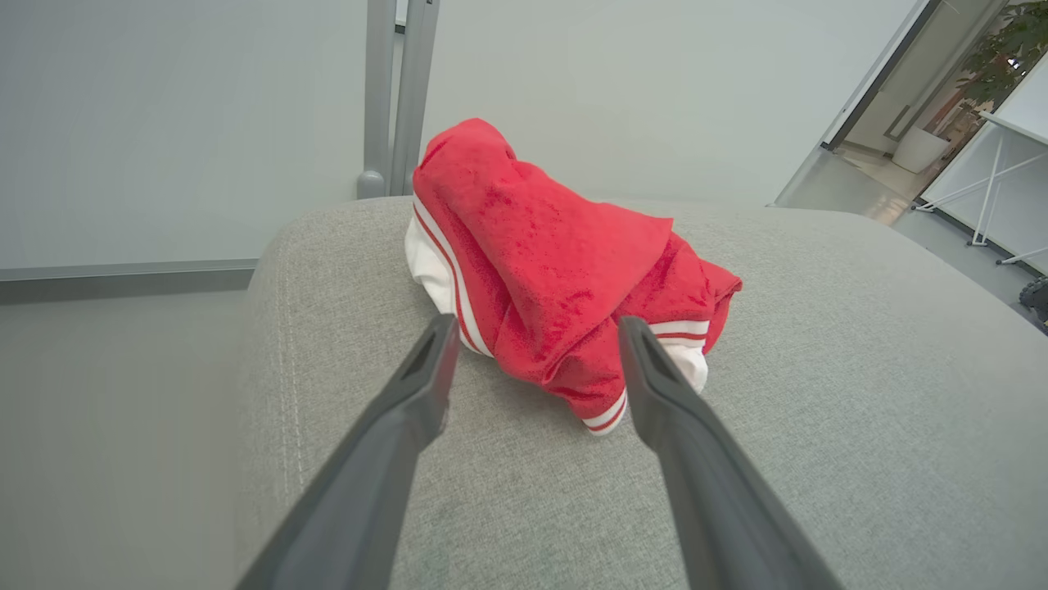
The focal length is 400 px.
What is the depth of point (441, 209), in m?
0.211
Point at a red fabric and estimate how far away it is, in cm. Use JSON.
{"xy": [573, 263], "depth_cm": 18.1}
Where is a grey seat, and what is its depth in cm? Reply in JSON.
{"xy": [874, 392], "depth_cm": 31.0}
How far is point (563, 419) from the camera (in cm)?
21.3
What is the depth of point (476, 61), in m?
0.552
